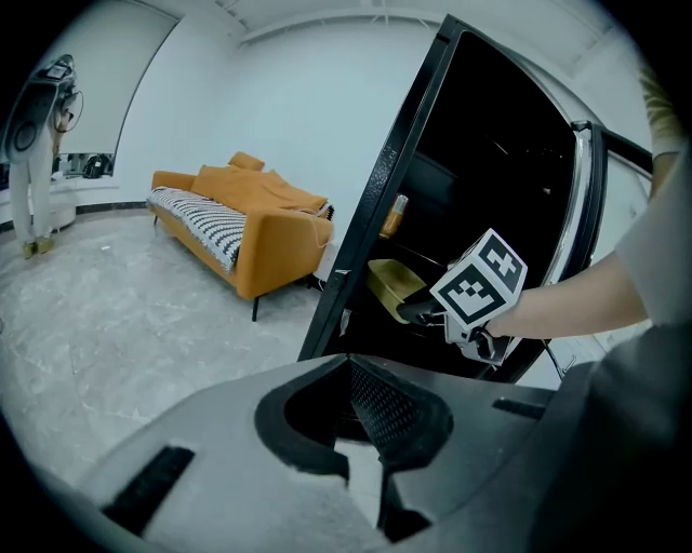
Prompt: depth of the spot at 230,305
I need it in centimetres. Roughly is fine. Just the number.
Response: 74

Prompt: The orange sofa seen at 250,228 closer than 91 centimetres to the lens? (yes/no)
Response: Yes.

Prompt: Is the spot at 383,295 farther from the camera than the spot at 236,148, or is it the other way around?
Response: spot at 236,148

